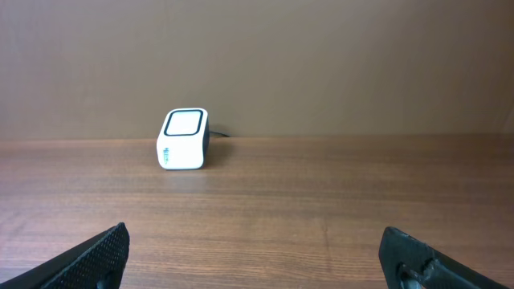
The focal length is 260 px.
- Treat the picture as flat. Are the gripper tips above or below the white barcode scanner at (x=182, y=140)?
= below
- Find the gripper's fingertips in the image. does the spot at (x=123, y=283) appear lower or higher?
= lower
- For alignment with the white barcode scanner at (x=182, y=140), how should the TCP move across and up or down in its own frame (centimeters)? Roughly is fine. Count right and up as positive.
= -14, -13
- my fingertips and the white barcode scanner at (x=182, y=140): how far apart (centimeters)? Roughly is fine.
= 42
